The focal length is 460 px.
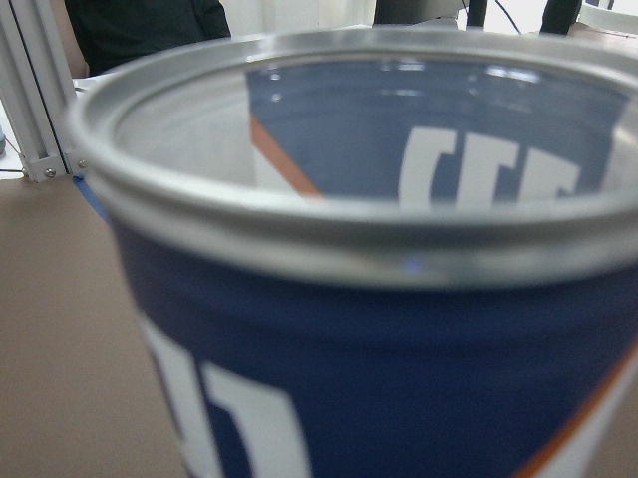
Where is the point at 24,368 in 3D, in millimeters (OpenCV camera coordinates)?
(-181, 79, 283)

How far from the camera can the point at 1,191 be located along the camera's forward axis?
45.5 cm

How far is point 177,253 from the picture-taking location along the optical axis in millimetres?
123

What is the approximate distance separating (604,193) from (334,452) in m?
0.113

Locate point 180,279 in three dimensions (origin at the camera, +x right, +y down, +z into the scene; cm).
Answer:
(-3.8, 1.0, 12.6)

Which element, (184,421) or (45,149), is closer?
(184,421)

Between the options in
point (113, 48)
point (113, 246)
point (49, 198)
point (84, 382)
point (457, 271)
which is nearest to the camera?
point (457, 271)

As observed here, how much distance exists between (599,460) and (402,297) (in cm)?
20.2

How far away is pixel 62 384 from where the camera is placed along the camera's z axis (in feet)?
0.899

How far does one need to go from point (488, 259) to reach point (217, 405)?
0.286 feet

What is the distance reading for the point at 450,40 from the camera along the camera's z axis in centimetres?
27.0

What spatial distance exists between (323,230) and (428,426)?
59 millimetres

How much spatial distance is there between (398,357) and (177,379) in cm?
7.9

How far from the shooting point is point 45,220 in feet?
1.361

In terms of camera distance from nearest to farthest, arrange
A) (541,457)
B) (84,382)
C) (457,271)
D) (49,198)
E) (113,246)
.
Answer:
(457,271) → (541,457) → (84,382) → (113,246) → (49,198)

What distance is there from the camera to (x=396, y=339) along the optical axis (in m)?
0.113

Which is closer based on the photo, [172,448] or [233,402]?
[233,402]

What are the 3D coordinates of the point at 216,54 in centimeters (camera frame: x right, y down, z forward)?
(-4.9, -9.0, 22.3)

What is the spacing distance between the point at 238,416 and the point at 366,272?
0.059 meters

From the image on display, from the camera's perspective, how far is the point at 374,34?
0.269 m

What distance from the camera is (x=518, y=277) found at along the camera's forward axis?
123 mm

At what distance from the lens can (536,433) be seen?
14.3cm
